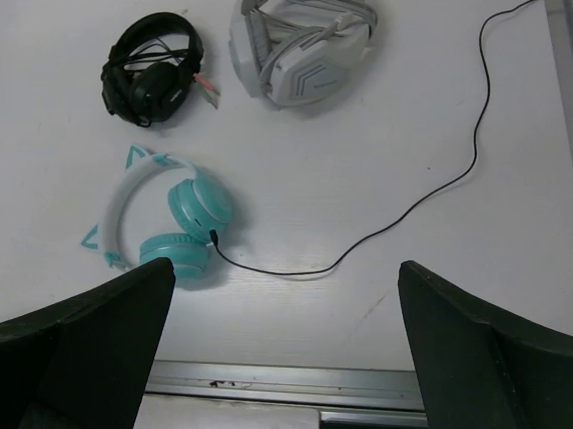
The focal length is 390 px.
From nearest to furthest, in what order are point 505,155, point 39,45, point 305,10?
point 505,155, point 305,10, point 39,45

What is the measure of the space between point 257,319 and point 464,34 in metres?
0.454

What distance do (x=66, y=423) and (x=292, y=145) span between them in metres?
0.477

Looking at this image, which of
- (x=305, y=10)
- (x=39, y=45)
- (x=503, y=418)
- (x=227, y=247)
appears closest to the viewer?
(x=503, y=418)

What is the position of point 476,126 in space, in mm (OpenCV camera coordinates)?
(230, -107, 468)

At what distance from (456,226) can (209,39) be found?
46.5 cm

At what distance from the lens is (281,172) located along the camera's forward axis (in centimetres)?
53.1

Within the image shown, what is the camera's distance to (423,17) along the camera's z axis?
525 mm

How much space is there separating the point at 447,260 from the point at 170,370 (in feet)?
1.223

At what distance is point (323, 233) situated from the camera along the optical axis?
0.494 m

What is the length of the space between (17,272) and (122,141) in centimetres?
26.4

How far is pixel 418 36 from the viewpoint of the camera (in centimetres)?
52.1

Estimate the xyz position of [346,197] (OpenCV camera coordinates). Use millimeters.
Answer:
(75, -21, 496)

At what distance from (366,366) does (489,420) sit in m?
0.391

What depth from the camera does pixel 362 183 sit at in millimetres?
494

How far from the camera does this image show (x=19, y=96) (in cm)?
72.3

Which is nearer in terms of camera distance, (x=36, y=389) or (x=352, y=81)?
(x=36, y=389)

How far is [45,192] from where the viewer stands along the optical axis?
64.7cm

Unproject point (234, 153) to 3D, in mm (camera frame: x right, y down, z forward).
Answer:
(-73, -86, 560)

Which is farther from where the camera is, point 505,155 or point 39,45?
point 39,45

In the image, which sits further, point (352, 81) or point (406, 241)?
point (352, 81)

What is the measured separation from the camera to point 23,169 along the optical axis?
2.214ft

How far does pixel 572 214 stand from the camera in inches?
16.38
